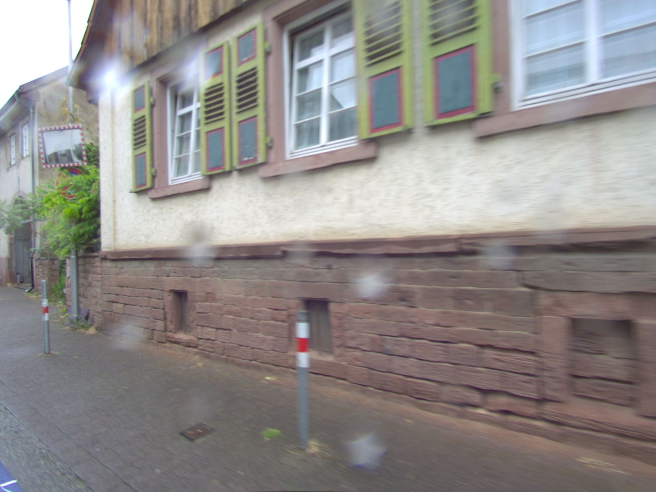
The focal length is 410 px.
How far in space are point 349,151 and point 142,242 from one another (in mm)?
3716

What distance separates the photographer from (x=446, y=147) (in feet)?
10.7

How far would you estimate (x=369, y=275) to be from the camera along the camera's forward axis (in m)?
3.58

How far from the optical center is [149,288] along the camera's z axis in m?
5.65

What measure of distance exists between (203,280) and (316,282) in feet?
5.65

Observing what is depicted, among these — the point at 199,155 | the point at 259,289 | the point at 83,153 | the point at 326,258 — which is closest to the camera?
the point at 326,258

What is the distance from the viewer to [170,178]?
577 cm

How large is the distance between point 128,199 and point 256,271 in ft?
9.78

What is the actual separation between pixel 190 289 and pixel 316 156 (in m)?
2.40

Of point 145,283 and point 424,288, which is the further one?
point 145,283

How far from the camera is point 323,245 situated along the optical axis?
3.86 meters

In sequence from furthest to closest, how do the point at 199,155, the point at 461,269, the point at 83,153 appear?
1. the point at 83,153
2. the point at 199,155
3. the point at 461,269

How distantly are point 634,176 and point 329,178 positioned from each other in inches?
88.4

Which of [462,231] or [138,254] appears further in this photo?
[138,254]

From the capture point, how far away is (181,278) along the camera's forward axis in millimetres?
5175

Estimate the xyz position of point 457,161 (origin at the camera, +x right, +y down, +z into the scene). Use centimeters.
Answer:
(98, -63, 321)

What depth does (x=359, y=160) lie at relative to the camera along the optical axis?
12.1ft

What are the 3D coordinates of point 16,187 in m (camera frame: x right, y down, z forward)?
(-12.95, -2.35, 16.13)

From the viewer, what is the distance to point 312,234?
4007 millimetres

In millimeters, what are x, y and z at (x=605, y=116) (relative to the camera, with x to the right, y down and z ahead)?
(1727, -788, 2683)

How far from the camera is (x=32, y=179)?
14706mm

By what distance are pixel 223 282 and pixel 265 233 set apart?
850mm

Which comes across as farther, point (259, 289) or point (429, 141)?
point (259, 289)
